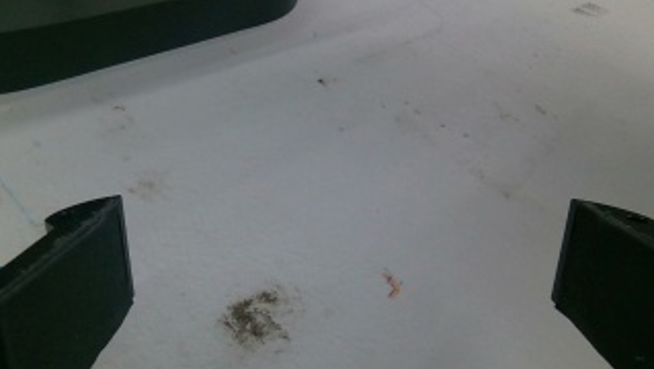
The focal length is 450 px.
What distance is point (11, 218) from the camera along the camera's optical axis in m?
0.162

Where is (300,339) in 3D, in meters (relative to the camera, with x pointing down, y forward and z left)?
(0.054, 0.155, 0.010)

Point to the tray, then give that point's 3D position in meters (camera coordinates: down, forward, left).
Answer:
[117, 31], at (-0.081, 0.230, 0.111)

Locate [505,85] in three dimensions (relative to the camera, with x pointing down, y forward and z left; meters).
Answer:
(-0.073, 0.336, -0.130)

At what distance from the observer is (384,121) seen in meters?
0.265

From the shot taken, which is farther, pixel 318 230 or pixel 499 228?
pixel 499 228

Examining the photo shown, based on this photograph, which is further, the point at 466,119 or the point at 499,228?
the point at 466,119

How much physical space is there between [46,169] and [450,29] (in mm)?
332

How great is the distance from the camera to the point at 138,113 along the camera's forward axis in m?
0.221

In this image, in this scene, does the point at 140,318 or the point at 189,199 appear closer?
the point at 140,318

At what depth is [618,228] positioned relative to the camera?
0.085 metres

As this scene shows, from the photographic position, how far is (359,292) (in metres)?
0.175

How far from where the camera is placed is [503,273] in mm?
199

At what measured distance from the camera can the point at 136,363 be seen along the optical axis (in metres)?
0.136

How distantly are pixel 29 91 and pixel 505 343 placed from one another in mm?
247

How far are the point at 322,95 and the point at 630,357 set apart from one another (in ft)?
0.707

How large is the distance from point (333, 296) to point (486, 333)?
2.42 inches

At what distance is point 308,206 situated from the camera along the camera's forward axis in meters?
0.202
